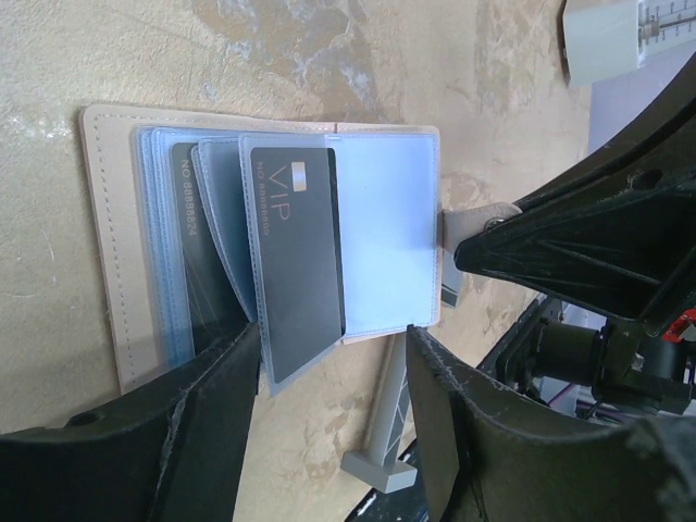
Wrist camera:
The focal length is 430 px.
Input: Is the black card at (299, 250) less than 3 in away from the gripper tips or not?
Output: yes
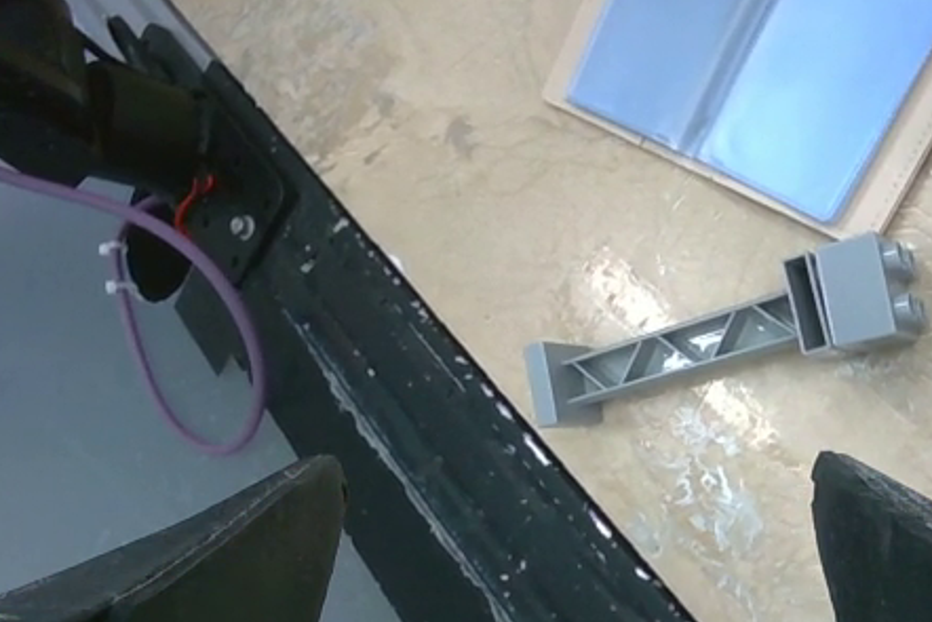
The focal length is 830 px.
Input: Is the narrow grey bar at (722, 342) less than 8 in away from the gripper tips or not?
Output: yes
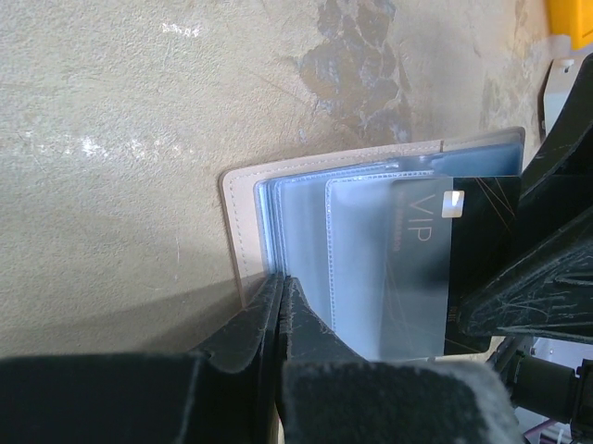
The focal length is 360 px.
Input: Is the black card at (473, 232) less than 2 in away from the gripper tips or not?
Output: no
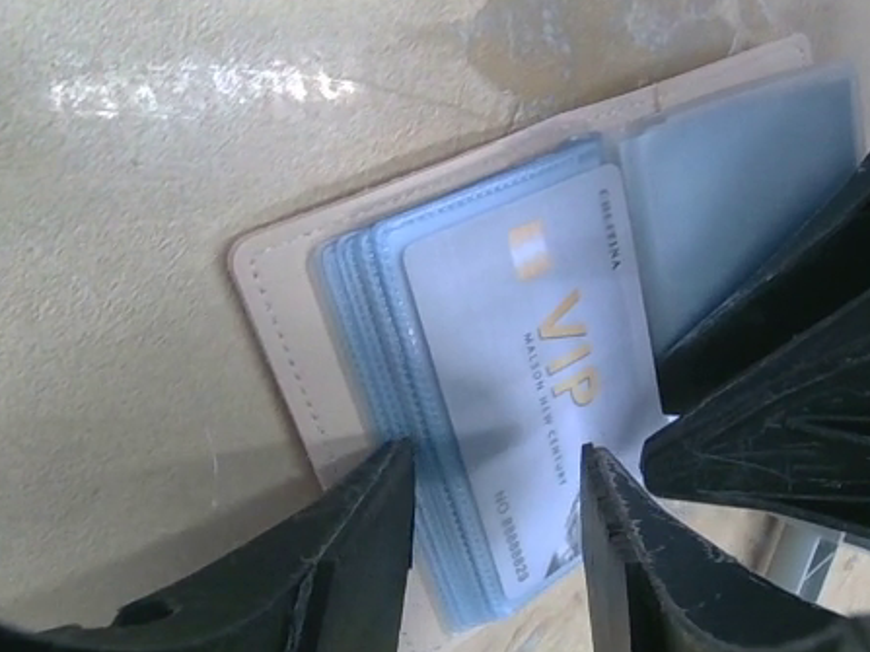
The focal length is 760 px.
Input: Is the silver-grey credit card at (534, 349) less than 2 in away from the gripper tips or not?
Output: yes
